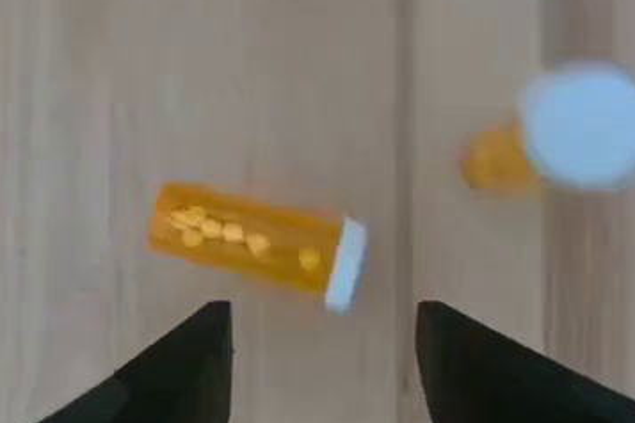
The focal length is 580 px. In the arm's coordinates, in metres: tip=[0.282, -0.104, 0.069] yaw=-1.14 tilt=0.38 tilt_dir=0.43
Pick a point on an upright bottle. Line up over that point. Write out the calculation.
Upright bottle: at (570, 130)
Spot straight below the gripper: (306, 296)
Gap right in the image ≈ 0.053 m
Gap up in the image ≈ 0.042 m
Image right, in the arm's axes = (cos(yaw), sin(yaw)) = (cos(-1.14), sin(-1.14)) = (0.418, -0.909)
Image up, in the arm's axes = (-sin(yaw), cos(yaw)) = (0.909, 0.418)
Move = gap right × image right + gap up × image up = 0.053 × (0.418, -0.909) + 0.042 × (0.909, 0.418) = (0.060, -0.031) m
Goal = tip + move = (0.282, -0.104) + (0.060, -0.031) = (0.342, -0.135) m
Distance to move = √(0.060² + (-0.031)²) = 0.068 m
Lined up before the move (within 0.02 m)? 0.068 ≥ 0.02, so no
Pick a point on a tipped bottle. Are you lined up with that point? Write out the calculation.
Tipped bottle: at (255, 246)
Spot straight below the gripper: (306, 296)
Gap right in the image ≈ -0.017 m
Gap up in the image ≈ 0.016 m
Image right, in the arm's axes = (cos(yaw), sin(yaw)) = (cos(-1.14), sin(-1.14)) = (0.418, -0.909)
Image up, in the arm's axes = (-sin(yaw), cos(yaw)) = (0.909, 0.418)
Move = gap right × image right + gap up × image up = -0.017 × (0.418, -0.909) + 0.016 × (0.909, 0.418) = (0.007, 0.022) m
Goal = tip + move = (0.282, -0.104) + (0.007, 0.022) = (0.289, -0.082) m
Distance to move = √(0.007² + 0.022²) = 0.023 m
Lined up (within 0.02 m)? 0.023 ≥ 0.02, so no
